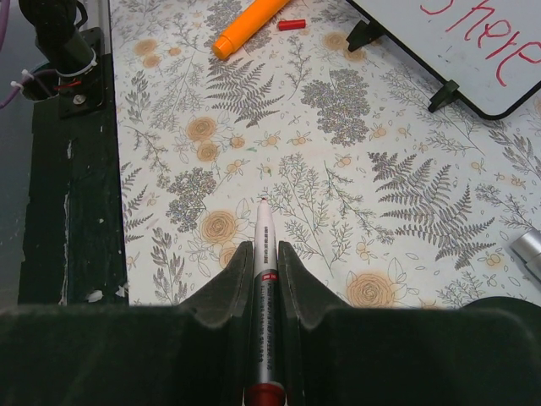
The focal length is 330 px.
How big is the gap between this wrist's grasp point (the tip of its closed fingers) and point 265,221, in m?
0.02

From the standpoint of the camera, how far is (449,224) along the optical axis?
0.34m

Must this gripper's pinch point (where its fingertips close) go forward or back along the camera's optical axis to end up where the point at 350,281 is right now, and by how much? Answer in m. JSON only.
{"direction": "forward", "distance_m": 0.173}

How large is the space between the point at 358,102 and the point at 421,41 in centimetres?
10.4

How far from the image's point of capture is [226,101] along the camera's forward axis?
1.492 feet

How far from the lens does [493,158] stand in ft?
1.19

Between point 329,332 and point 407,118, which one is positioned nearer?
point 329,332

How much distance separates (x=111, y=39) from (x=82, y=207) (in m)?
0.33

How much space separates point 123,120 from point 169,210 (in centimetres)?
17.2

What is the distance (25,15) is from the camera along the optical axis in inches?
16.74

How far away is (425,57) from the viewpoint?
40.7 centimetres

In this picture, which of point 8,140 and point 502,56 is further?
point 8,140

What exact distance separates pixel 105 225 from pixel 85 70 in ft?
0.89

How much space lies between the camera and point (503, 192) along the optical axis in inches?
13.51

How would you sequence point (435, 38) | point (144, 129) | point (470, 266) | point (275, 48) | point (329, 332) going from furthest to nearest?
point (275, 48)
point (144, 129)
point (435, 38)
point (470, 266)
point (329, 332)

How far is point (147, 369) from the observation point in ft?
0.10

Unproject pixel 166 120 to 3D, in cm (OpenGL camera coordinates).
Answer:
(-14.3, 11.8, -45.3)

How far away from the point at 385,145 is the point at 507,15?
18.3 centimetres

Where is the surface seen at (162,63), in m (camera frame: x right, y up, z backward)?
(-0.167, 0.221, -0.510)

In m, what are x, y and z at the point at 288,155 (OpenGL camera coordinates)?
(0.021, 0.062, -0.400)

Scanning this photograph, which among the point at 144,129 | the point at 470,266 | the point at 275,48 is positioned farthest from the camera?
the point at 275,48

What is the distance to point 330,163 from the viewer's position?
387 mm

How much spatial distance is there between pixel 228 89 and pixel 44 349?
47.0 cm

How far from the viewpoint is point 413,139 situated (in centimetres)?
38.8

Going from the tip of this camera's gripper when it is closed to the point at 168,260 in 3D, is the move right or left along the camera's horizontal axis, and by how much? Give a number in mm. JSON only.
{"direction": "left", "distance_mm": 109}

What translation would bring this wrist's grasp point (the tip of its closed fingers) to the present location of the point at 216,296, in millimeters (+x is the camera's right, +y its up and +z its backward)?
(-12, -4, 65)
